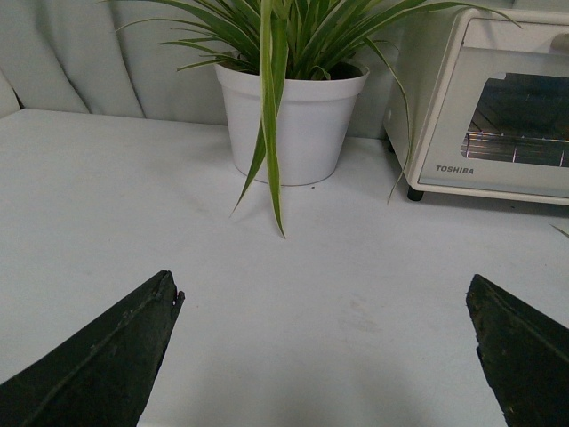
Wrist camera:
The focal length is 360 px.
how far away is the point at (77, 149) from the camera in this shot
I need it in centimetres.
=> Looking through the camera, the point at (77, 149) is about 51.0 cm away.
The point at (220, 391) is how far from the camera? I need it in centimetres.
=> The camera is separated from the point at (220, 391) by 22.2 cm.
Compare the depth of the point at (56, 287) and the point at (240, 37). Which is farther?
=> Of the point at (56, 287) and the point at (240, 37), the one with the larger depth is the point at (240, 37).
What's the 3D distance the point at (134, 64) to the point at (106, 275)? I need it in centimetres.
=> The direct distance between the point at (134, 64) and the point at (106, 275) works out to 38.9 cm.
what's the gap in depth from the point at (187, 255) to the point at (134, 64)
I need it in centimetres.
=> The point at (134, 64) sits deeper in the scene than the point at (187, 255), by 22.1 cm.
